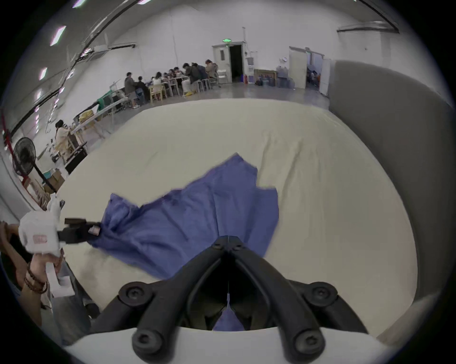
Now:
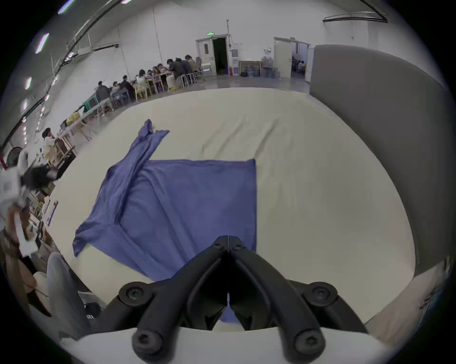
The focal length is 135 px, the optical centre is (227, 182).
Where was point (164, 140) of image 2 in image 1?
[183, 152]
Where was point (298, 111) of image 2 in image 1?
[319, 129]
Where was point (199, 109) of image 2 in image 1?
[219, 119]
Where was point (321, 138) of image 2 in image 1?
[343, 162]
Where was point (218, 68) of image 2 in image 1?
[233, 75]
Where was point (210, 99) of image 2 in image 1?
[230, 110]
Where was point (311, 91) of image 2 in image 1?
[330, 107]
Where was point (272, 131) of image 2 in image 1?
[296, 152]
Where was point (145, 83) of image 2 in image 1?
[161, 86]
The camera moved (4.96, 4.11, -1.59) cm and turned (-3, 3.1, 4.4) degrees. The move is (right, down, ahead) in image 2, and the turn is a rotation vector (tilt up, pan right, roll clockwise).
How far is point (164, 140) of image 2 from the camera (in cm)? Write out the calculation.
Match in image 1: (183, 152)
Lens distortion: too large to triangulate
Depth by eye ≈ 49.0 cm
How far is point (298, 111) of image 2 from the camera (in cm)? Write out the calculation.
Match in image 1: (319, 129)
Lens distortion: too large to triangulate
Depth by eye ≈ 61.4 cm
